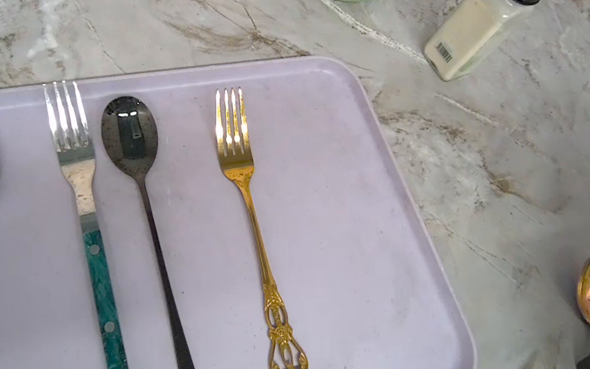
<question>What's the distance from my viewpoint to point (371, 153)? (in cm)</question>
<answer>36.0</answer>
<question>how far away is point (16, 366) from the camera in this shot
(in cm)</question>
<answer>22.4</answer>
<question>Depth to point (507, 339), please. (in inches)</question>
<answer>13.5</answer>
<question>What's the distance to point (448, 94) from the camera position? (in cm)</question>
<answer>42.1</answer>
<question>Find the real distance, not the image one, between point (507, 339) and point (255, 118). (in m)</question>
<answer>0.246</answer>
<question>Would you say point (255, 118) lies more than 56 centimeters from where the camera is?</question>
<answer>no</answer>
